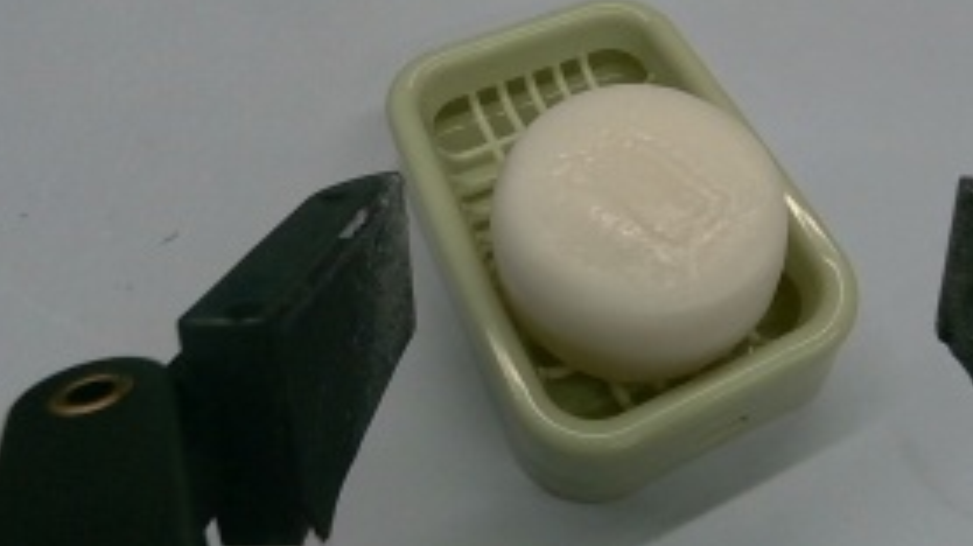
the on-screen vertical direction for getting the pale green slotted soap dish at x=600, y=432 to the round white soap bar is up
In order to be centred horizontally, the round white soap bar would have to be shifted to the left.
